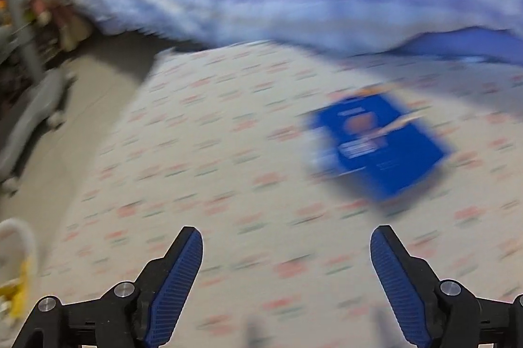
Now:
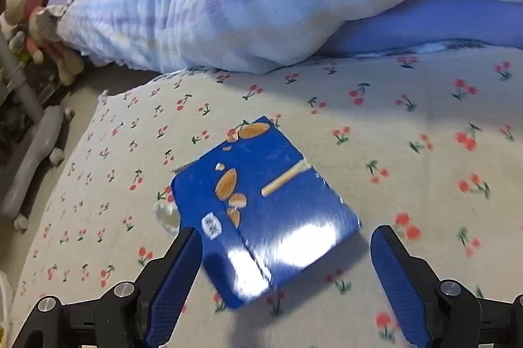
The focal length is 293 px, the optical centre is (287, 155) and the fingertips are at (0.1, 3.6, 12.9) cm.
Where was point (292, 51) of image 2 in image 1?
[388, 43]
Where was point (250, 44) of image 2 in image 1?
[358, 32]
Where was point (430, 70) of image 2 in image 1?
[471, 73]
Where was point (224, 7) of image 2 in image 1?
[348, 1]
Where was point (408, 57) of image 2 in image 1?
[457, 62]
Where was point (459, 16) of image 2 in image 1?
[496, 43]
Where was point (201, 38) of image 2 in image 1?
[314, 18]
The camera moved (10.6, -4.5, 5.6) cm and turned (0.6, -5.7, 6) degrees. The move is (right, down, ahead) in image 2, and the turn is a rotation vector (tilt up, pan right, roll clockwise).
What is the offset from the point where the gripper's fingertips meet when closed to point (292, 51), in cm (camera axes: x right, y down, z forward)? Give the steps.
In image 1: (388, 43)
Lens distortion: too large to triangulate
Depth by eye ≈ 19.4 cm
Right of the camera ≈ 0.3 cm
Down from the camera ≈ -7.2 cm
From the fingertips = (right, down, depth) − fingertips = (0.3, -7.2, 19.4) − (0.1, 3.6, 12.9) = (0.2, -10.8, 6.5) cm
Would closing now pinch that exact spot? no
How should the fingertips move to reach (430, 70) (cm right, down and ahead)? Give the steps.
In image 1: (471, 73)
Lens distortion: too large to triangulate
Depth by eye ≈ 17.0 cm
Right of the camera ≈ 9.3 cm
Down from the camera ≈ -5.6 cm
From the fingertips = (right, down, depth) − fingertips = (9.3, -5.6, 17.0) − (0.1, 3.6, 12.9) = (9.2, -9.2, 4.1) cm
Would closing now pinch that exact spot? no
